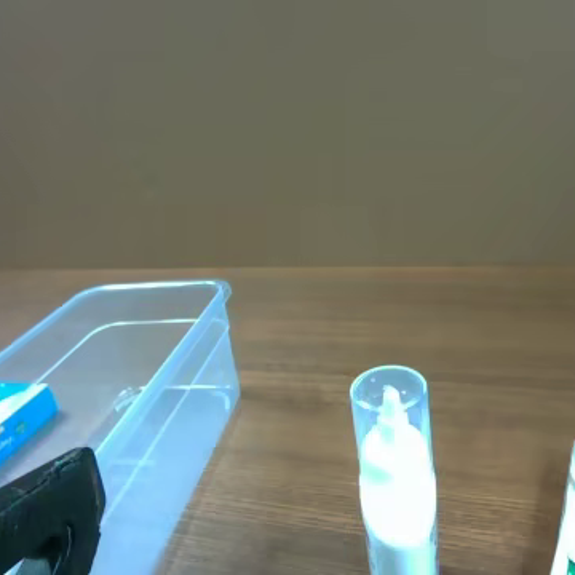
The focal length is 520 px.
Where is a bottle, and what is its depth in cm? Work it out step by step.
Position in the image: (388, 388)
Edge pixels: (359, 474), (432, 468)
Size in pixels = √((432 − 359)² + (474 − 468)²) = 73 px
Real size ≈ 2.8 cm
Depth = focal length × real size ÷ size in pixels = 520 × 2.8 ÷ 73 = 19.9 cm
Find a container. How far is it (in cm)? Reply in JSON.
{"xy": [130, 356], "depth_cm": 42.8}
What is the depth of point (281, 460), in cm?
35.5
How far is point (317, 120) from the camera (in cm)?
56.6
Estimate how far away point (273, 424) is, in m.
0.391
